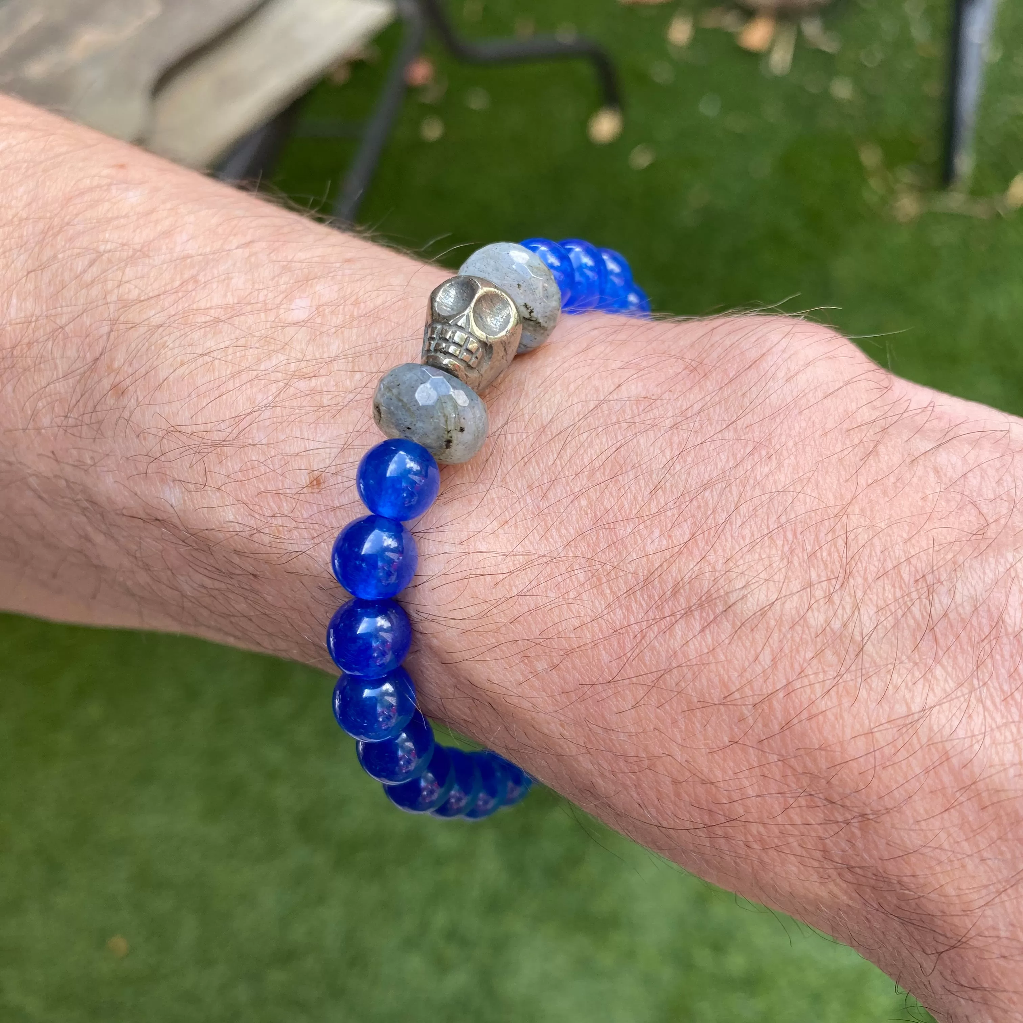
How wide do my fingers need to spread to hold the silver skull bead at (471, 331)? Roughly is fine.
~1 centimeter.

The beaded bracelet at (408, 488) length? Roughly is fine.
~7 centimeters.

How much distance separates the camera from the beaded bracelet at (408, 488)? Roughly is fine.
~15 centimeters.

